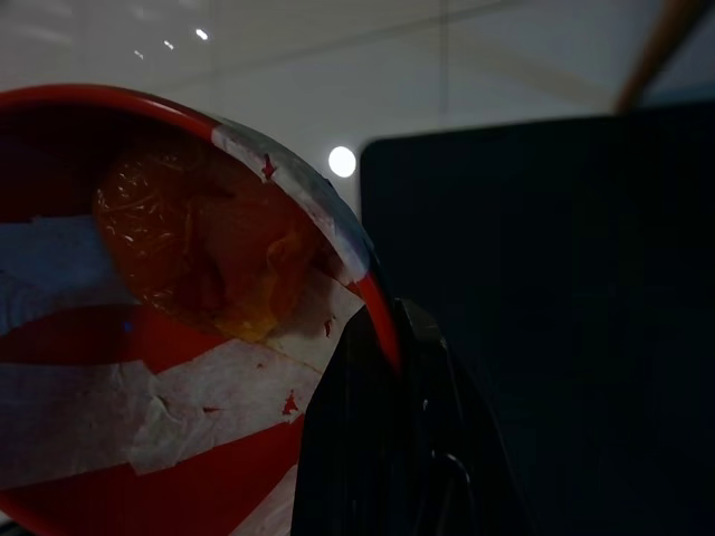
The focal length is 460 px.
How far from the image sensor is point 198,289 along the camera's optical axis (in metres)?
0.131

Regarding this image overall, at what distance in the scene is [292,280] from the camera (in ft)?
0.403

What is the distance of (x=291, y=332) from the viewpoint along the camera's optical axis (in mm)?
131

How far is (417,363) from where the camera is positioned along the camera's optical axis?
7.4 centimetres

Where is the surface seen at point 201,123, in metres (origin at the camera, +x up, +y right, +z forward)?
(0.022, -0.024, 0.068)

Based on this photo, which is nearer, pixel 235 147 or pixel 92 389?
pixel 235 147

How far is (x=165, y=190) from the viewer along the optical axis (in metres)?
0.113

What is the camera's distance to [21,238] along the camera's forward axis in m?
0.120

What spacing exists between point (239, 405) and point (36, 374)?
5.8cm

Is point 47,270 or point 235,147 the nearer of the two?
point 235,147

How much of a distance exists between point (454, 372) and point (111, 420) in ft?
0.374

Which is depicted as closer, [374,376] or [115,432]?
[374,376]

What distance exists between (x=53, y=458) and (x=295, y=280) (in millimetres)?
84

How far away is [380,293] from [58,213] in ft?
0.320

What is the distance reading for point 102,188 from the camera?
4.54 inches

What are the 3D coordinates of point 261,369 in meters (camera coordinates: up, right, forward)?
(-0.031, -0.030, 0.137)

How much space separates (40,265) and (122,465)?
6.2cm

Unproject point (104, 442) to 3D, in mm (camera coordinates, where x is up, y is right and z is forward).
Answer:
(-52, -76, 134)

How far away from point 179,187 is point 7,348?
0.069 m

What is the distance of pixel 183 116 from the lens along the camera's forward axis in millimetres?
68

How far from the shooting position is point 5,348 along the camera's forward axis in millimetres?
125
